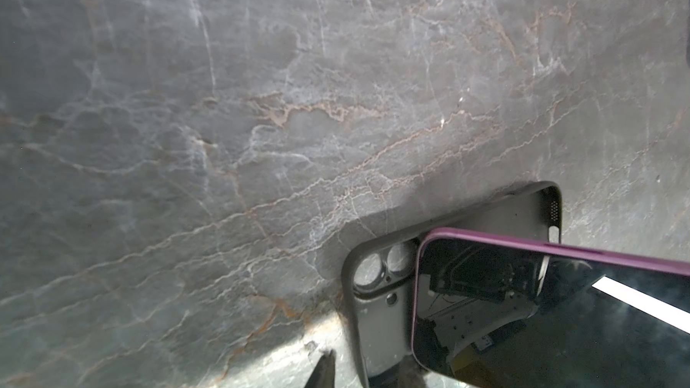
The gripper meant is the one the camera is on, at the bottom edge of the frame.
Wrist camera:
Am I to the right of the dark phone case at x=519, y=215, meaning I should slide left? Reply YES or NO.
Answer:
NO
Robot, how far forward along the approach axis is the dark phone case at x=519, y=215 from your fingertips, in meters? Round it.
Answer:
0.08 meters
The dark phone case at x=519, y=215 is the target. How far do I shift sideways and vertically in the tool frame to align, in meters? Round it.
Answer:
right: 0.09 meters, up: 0.02 meters
